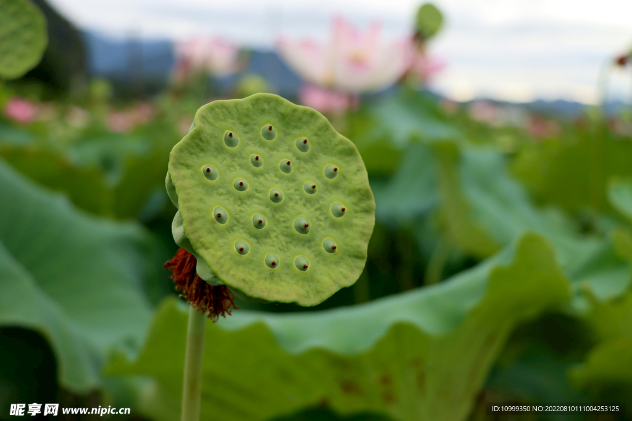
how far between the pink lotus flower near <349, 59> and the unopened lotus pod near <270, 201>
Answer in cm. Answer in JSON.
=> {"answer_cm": 96.2}
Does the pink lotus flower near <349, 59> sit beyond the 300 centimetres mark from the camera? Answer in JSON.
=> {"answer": false}
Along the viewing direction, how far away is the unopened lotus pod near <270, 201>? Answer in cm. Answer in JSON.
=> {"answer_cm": 35.0}
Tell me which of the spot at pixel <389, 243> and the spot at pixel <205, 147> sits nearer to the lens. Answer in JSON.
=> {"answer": "spot at pixel <205, 147>"}
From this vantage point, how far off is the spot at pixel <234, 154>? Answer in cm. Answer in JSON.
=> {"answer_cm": 34.9}
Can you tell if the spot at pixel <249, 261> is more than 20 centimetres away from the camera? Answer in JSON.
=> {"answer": true}
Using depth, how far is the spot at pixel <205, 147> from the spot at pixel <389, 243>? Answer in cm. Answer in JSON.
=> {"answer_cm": 115.5}
